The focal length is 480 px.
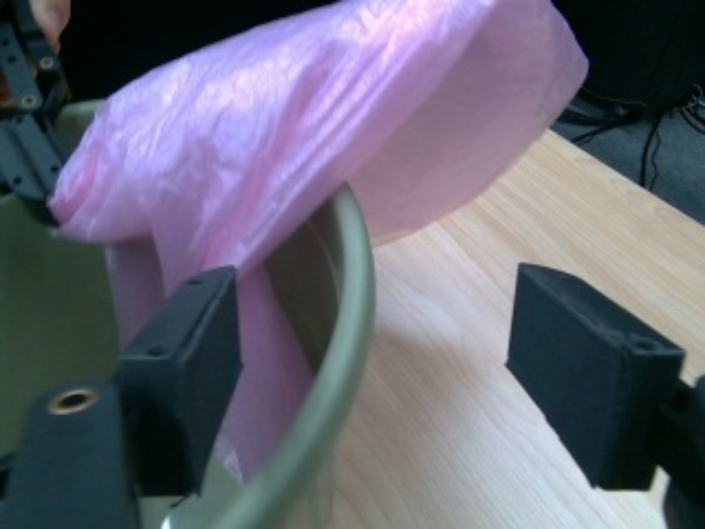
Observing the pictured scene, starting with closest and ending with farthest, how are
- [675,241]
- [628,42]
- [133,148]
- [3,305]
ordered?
[133,148] < [3,305] < [675,241] < [628,42]

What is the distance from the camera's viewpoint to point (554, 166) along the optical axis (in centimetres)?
48.3

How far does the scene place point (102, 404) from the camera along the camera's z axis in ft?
0.19

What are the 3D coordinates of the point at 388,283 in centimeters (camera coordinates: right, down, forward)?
(2.9, 1.5, 39.2)

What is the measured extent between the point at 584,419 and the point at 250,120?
0.13m

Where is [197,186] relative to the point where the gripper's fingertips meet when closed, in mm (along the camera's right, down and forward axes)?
(-60, -34, 56)

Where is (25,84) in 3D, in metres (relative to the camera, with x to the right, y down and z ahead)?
(-0.136, -0.074, 0.192)

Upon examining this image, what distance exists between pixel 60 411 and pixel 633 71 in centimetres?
173.8

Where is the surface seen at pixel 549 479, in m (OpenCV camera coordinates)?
(0.117, 0.128, 0.287)

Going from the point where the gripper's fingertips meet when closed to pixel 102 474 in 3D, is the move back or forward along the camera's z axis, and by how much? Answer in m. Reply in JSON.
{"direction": "back", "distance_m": 0.063}

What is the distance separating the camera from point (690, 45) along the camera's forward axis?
141.6 cm

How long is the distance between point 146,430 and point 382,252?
356 mm

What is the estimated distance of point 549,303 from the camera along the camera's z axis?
0.271 ft

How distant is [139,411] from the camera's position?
0.06 m

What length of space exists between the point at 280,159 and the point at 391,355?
0.710 feet

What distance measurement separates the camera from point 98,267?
9.68 inches

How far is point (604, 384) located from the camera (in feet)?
0.23

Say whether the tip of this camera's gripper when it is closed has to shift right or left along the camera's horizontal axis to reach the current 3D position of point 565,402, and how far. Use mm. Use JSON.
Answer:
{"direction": "right", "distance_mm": 30}

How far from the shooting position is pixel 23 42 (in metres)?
0.20

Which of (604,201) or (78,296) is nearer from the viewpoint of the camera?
(78,296)

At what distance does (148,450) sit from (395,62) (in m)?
0.14

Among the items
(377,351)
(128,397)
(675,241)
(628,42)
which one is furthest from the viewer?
(628,42)

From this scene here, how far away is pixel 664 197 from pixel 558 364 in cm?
157.0

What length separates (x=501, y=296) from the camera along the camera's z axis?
37.8 cm

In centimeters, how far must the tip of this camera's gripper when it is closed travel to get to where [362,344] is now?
2.2

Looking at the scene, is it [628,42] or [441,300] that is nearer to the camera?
[441,300]

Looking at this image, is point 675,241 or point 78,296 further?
point 675,241
